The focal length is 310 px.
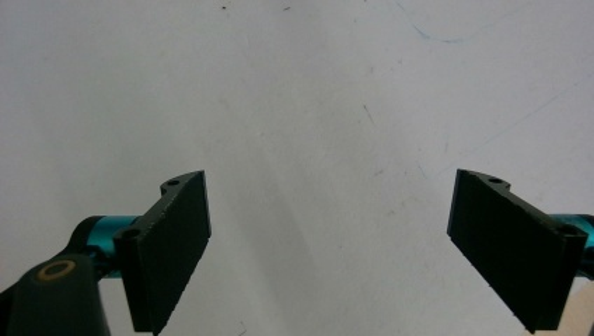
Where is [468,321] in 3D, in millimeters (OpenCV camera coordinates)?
(111, 100, 196)

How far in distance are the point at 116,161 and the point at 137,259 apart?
14.0cm

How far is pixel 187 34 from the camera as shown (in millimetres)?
192

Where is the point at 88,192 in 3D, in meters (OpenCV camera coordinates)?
(-0.120, 0.014, 0.175)

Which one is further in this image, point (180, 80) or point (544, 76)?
point (544, 76)

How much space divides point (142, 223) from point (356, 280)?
0.500 ft

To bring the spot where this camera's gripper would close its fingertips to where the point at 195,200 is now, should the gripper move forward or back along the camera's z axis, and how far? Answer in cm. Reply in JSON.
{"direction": "back", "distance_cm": 1.8}

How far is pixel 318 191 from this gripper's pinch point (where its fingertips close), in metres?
0.081

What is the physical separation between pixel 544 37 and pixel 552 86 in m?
0.038

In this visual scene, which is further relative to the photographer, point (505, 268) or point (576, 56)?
point (576, 56)

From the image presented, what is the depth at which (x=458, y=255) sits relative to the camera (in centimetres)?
20.1

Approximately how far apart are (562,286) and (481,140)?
0.563ft

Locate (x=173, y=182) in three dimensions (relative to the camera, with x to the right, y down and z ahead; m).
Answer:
(-0.037, 0.005, 0.091)

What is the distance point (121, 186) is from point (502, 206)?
0.185m

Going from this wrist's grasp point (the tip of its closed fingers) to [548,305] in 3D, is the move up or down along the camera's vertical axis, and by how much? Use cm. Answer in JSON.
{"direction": "down", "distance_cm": 2.3}

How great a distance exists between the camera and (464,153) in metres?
0.209

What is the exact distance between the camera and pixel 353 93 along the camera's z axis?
20.3cm

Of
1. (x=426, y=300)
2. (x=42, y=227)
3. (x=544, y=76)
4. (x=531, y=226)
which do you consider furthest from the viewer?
(x=544, y=76)

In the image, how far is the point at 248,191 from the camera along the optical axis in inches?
7.38

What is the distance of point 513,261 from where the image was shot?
0.244ft

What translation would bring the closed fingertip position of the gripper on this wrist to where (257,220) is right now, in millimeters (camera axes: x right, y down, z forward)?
(-33, 26, 74)

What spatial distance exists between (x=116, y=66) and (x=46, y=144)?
61 mm

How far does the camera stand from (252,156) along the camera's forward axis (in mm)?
190

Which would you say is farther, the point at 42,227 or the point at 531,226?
the point at 42,227

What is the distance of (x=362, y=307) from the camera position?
0.618ft

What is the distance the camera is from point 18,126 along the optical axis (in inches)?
6.83

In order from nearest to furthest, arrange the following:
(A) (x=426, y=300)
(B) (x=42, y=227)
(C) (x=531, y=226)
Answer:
(C) (x=531, y=226), (B) (x=42, y=227), (A) (x=426, y=300)
